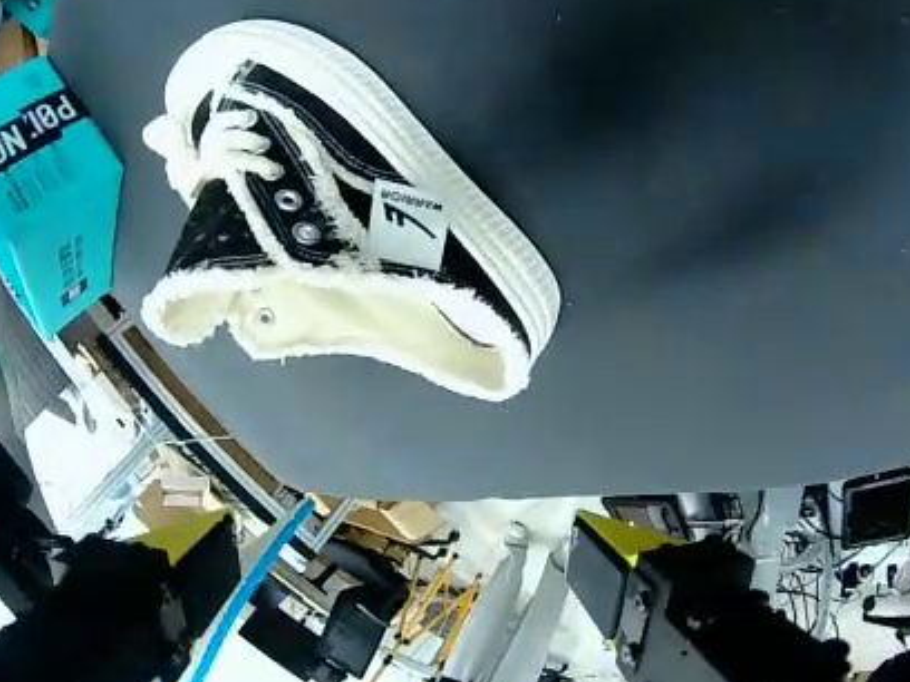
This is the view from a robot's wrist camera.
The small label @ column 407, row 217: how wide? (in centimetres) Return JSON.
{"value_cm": 3.4}
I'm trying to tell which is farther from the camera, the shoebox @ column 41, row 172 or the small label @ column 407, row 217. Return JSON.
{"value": "shoebox"}
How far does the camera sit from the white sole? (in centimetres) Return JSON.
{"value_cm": 19.3}
